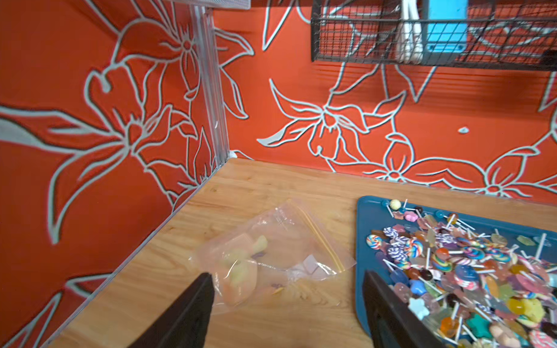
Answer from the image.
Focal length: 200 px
The spot at 307,13 is at a depth of 417mm.
Comparing the spot at 160,89 with the spot at 283,154, the nearer to the camera is the spot at 160,89.
The camera is separated from the spot at 341,49 by 434mm.
In this image, the depth of the spot at 429,53 is roughly 284mm.
